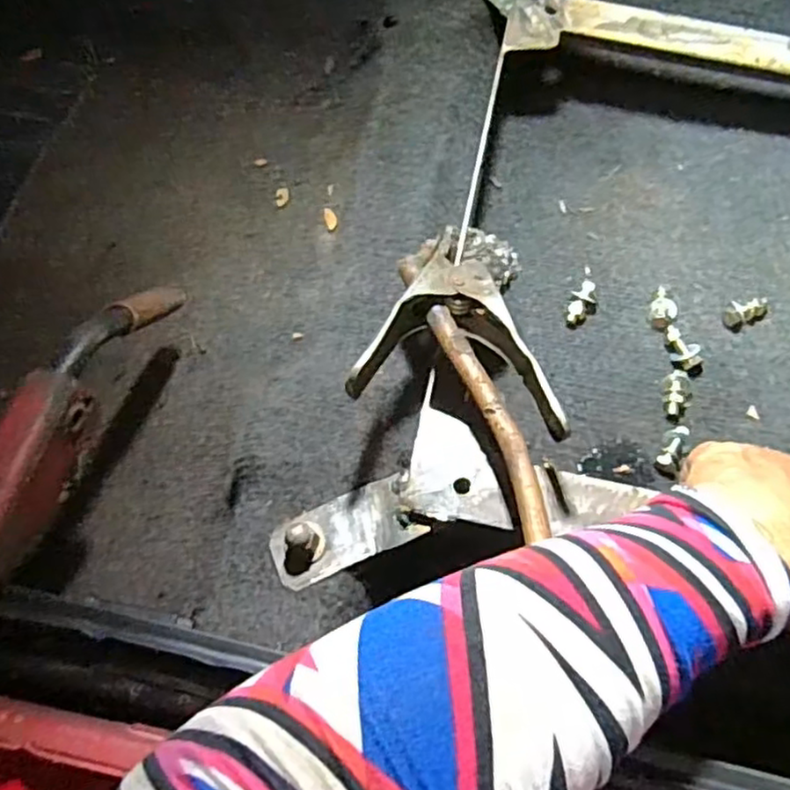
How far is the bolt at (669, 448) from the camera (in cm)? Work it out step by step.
Opposite edges: (681, 424), (663, 476)
Physical span: about 3.4 cm
Apparent span = sqrt((681 - 663)^2 + (476 - 424)^2) = 55 px
Focal length: about 690 px
Depth = focal length * physical span / apparent span = 690 * 3.4 / 55 = 42.7 cm
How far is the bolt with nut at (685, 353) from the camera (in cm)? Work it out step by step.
Opposite edges: (663, 337), (702, 370)
Physical span: about 3.3 cm
Apparent span = sqrt((702 - 663)^2 + (370 - 337)^2) = 51 px
Depth = focal length * physical span / apparent span = 690 * 3.3 / 51 = 44.6 cm
